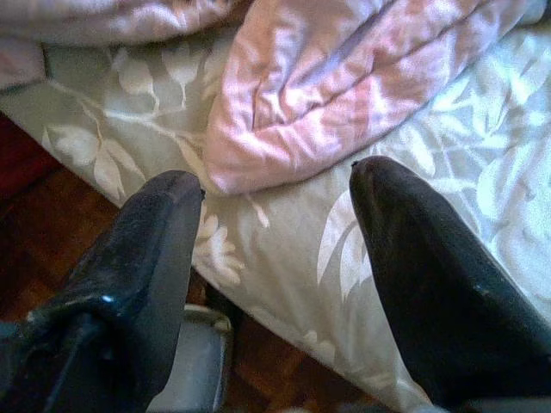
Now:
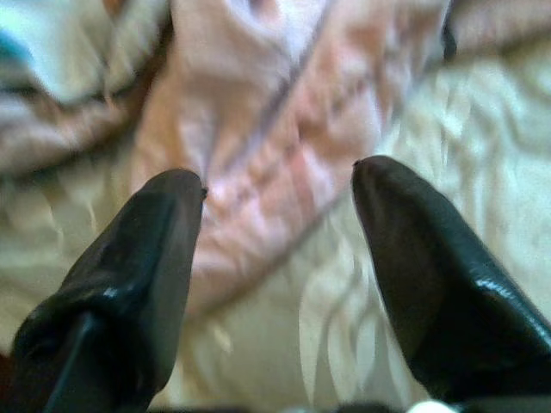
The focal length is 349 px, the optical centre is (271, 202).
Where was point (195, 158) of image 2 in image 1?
[281, 63]
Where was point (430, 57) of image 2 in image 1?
[526, 14]
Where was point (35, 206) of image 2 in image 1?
[140, 74]
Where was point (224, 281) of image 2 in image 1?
[278, 170]
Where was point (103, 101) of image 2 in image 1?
out of view
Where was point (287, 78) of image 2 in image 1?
[378, 8]
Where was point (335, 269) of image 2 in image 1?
hidden
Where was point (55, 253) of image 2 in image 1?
[150, 116]
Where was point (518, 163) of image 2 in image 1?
out of view
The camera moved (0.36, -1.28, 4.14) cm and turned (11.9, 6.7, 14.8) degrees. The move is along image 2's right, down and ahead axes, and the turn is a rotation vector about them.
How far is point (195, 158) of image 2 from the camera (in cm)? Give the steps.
Match in image 1: (281, 63)
Lens distortion: small
Without the rotation = (281, 63) rotated by (-11.9, -6.7, -14.8) degrees = (216, 147)
Shift in x = 216 - 195 = 21 px
Pixels from centre = 216 - 271 = -55 px
Depth = (focal length * move right - pixels from centre * move ahead) / shift = (349 * 0.36 - (-55) * 4.14) / 21 = (125.64 - (-227.7)) / 21 = 353.34 / 21 = 16.8 cm
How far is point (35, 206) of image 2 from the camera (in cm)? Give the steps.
Match in image 1: (140, 74)
Lens distortion: small
Without the rotation = (140, 74) rotated by (-11.9, -6.7, -14.8) degrees = (78, 189)
Shift in x = 78 - 35 = 43 px
Pixels from centre = 78 - 271 = -193 px
Depth = (focal length * move right - pixels from centre * move ahead) / shift = (349 * 0.36 - (-193) * 4.14) / 43 = (125.64 - (-799.02)) / 43 = 924.66 / 43 = 21.5 cm
